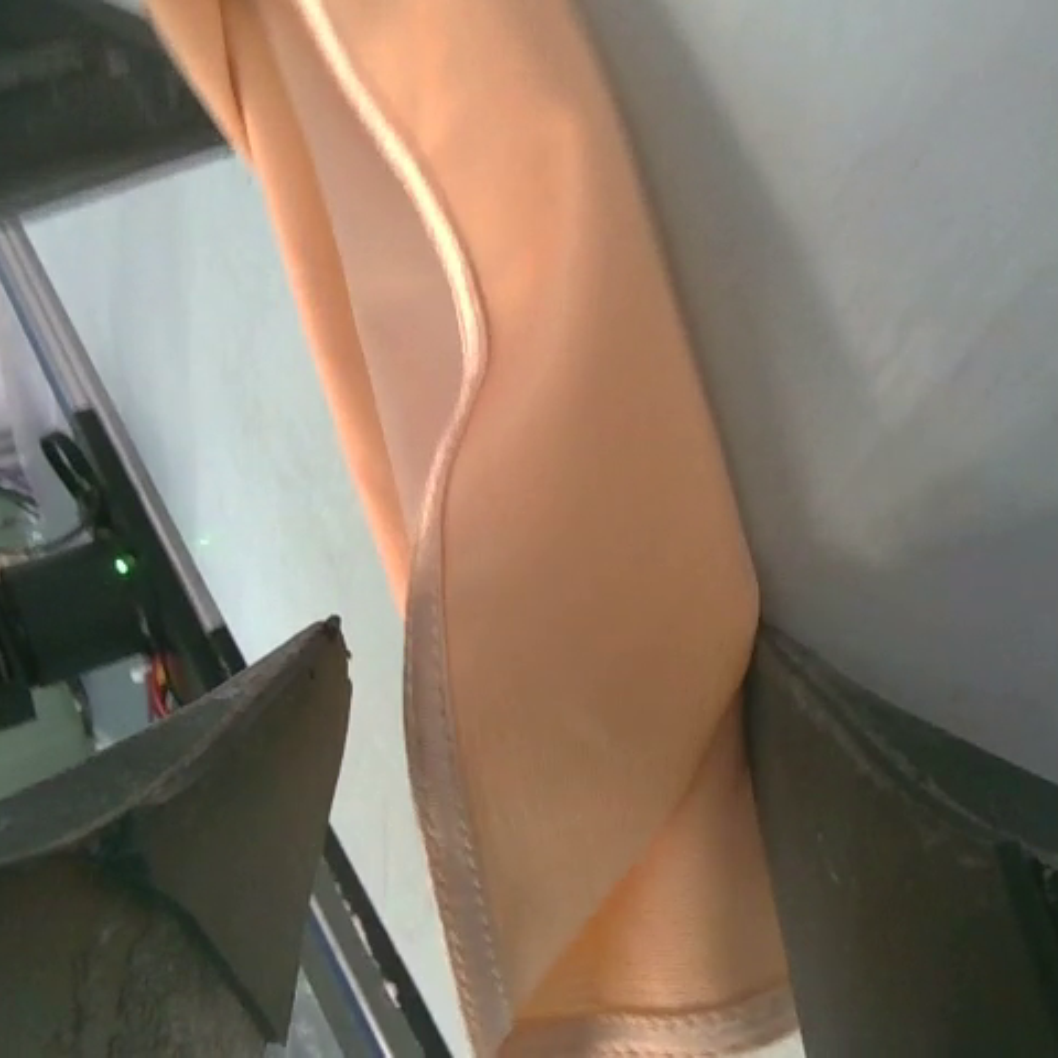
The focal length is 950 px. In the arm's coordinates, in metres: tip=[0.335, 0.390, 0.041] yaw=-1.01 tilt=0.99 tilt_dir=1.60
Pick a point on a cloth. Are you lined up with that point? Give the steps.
Cloth: pixel (417, 115)
Where the gripper would land if it went straight down: (670, 584)
Gap right in the image ≈ -0.031 m
Gap up in the image ≈ 0.074 m
Image right, in the arm's axes = (cos(yaw), sin(yaw)) = (cos(-1.01), sin(-1.01)) = (0.532, -0.847)
Image up, in the arm's axes = (-sin(yaw), cos(yaw)) = (0.847, 0.532)
Move = gap right × image right + gap up × image up = -0.031 × (0.532, -0.847) + 0.074 × (0.847, 0.532) = (0.046, 0.066) m
Target = tip + move = (0.335, 0.390) + (0.046, 0.066) = (0.381, 0.456) m
Distance to move = √(0.046² + 0.066²) = 0.080 m
Lined up (within 0.02 m)? 0.080 ≥ 0.02, so no
